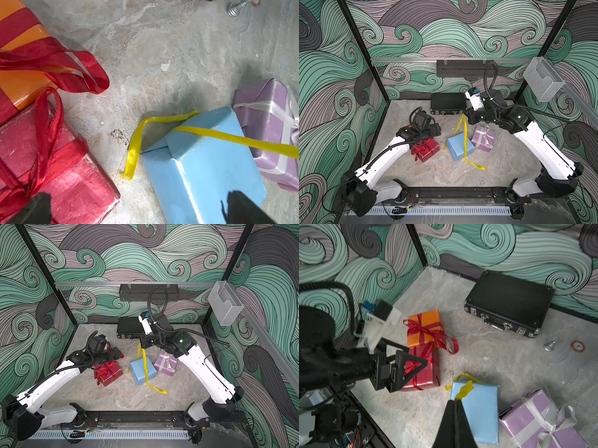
(1) tcp to the glossy red box @ (75, 181) along the approach axis, how far
Roughly is fine.
Solution: About 3 inches.
(2) Camera view: the glossy red box @ (75, 181) left or right of the gripper?
Solution: Left.
